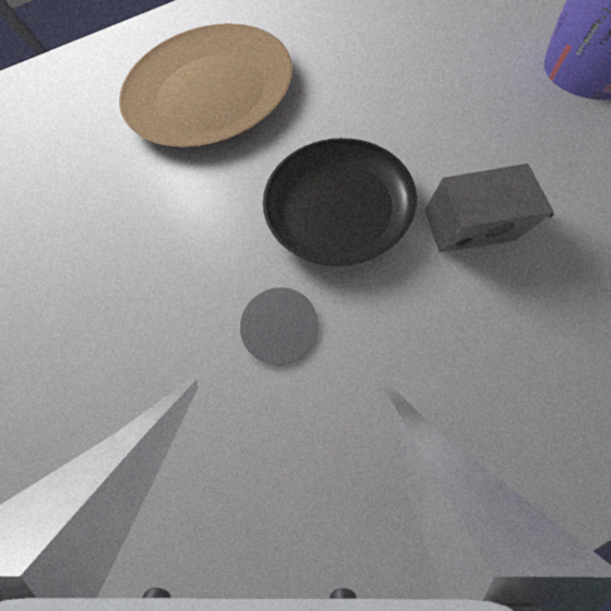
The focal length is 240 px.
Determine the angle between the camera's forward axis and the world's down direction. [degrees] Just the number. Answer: 18
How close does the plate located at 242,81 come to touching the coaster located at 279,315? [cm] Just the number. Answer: 23.0
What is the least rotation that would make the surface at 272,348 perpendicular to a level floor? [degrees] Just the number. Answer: 90
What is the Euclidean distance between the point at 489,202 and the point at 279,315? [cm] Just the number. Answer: 24.5
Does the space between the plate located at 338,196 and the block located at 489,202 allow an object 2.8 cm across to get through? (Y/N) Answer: N
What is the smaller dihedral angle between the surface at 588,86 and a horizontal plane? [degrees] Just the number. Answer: 68
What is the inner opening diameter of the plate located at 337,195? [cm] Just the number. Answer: 17.7
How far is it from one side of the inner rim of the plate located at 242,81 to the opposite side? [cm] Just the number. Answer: 27.2
